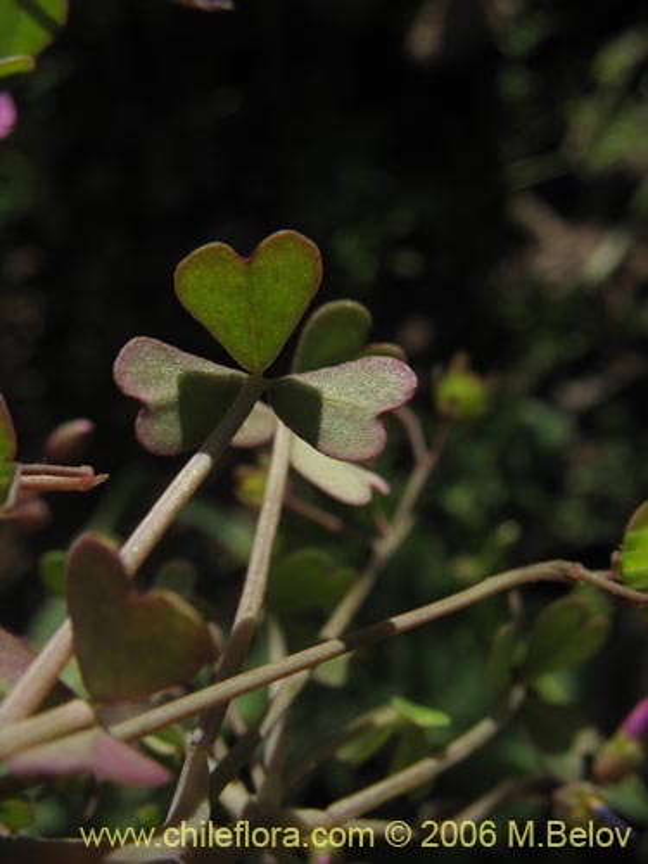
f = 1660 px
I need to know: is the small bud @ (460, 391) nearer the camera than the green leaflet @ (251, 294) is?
no
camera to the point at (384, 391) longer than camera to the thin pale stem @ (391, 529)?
no
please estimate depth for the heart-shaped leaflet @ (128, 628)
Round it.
around 9 centimetres
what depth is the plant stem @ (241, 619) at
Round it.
around 10 centimetres
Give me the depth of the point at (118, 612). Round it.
around 9 centimetres
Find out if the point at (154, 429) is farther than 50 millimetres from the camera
yes
